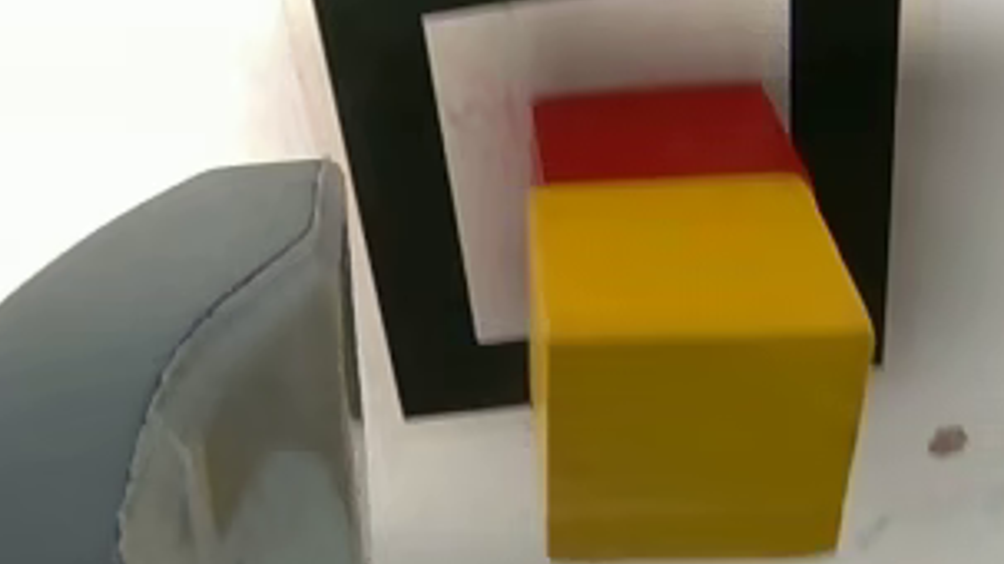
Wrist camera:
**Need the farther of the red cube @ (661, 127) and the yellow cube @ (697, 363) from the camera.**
The red cube

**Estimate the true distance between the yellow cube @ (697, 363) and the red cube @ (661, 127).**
0.063 m

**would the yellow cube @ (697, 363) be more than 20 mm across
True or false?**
True

